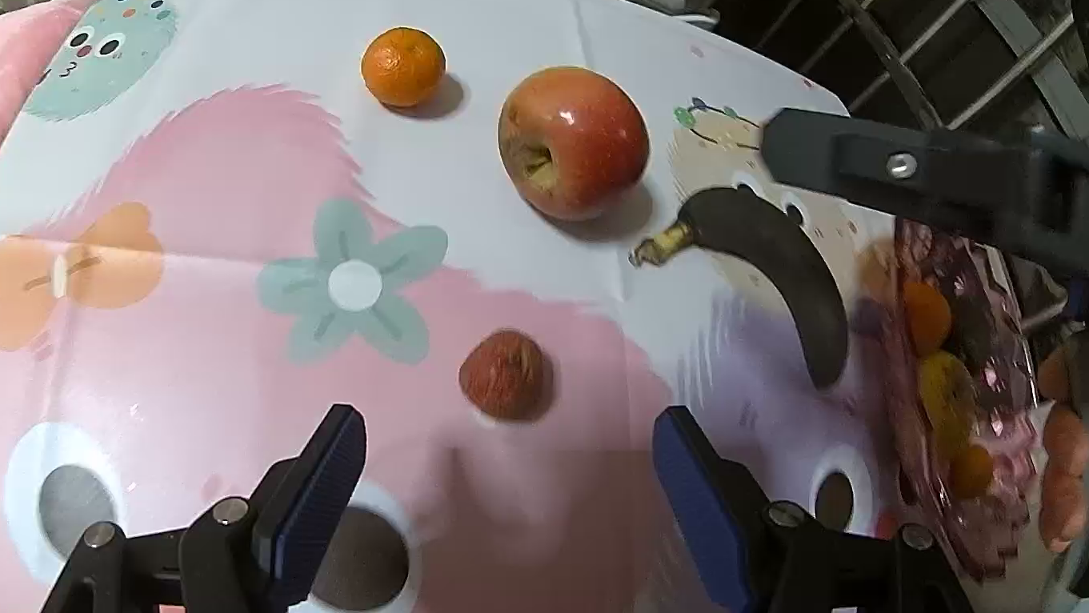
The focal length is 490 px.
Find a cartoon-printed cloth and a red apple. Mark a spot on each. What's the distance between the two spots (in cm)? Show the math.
Cartoon-printed cloth: pixel (210, 245), depth ~ 17.6 cm
Red apple: pixel (570, 133), depth ~ 17.9 cm
Difference across the image ~ 15.1 cm
Depth difference = 17.9 - 17.6 = 0.3 cm
Straight-line distance = sqrt(difference across the image**2 + depth difference**2) = sqrt(15.1**2 + 0.3**2) = 15.1 cm
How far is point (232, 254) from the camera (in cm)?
17.8
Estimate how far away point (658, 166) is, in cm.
26.4
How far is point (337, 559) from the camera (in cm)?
14.6
